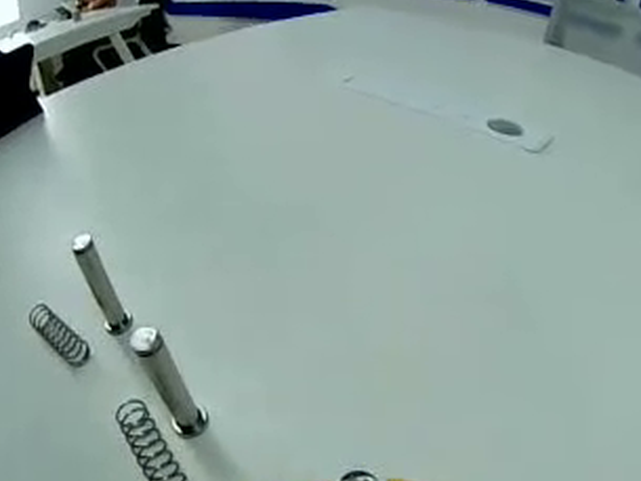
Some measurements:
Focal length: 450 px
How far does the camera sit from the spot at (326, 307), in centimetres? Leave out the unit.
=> 23
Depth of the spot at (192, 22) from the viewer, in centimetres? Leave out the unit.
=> 391
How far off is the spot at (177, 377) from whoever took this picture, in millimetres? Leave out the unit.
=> 158
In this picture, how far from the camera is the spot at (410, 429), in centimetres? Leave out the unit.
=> 17
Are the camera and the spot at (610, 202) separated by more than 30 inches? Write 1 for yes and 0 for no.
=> 0
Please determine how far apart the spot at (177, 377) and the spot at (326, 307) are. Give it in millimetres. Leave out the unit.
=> 96
